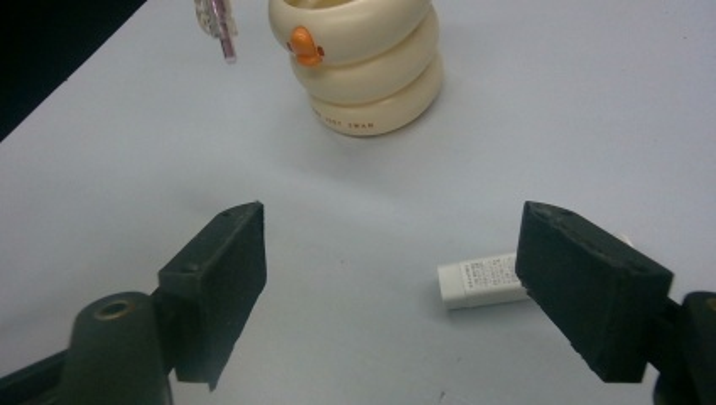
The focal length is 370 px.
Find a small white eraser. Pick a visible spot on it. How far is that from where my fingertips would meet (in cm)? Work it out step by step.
Where the fingertips would meet: at (386, 223), depth ≈ 11.2 cm
Small white eraser: at (480, 280), depth ≈ 17.8 cm
Forward = object depth - fingertip depth = 17.8 - 11.2 = 6.6 cm
Right of the fingertips ≈ 5.1 cm
Down from the fingertips ≈ 3.2 cm
Distance = √(forward² + right² + down²) = √(6.6² + 5.1² + 3.2²) = 8.9 cm
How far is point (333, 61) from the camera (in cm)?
20.7
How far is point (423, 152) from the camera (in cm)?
25.2
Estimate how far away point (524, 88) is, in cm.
25.6
